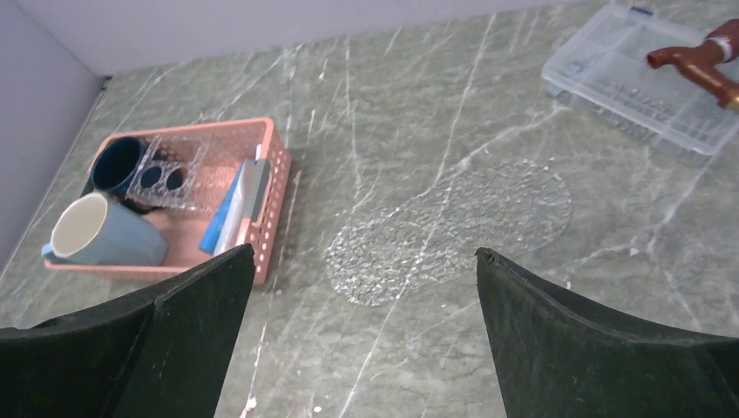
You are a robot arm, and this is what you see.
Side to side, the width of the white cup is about 0.079 m.
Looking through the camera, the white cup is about 0.438 m away.
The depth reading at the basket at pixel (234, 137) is 0.525 m.
